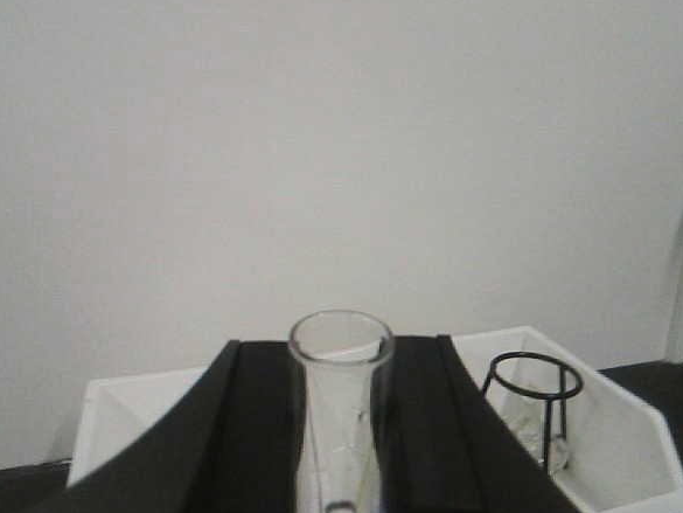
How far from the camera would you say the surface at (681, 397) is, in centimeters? 75.2 centimeters.
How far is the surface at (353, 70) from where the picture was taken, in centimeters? About 59.1 centimeters.
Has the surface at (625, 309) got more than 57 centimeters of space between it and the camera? yep
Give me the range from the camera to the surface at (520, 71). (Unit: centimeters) About 64.9 centimeters from the camera.
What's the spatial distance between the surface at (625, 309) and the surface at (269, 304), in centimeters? roughly 49.6 centimeters
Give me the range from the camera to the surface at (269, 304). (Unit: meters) Roughly 0.640 meters from the viewpoint.
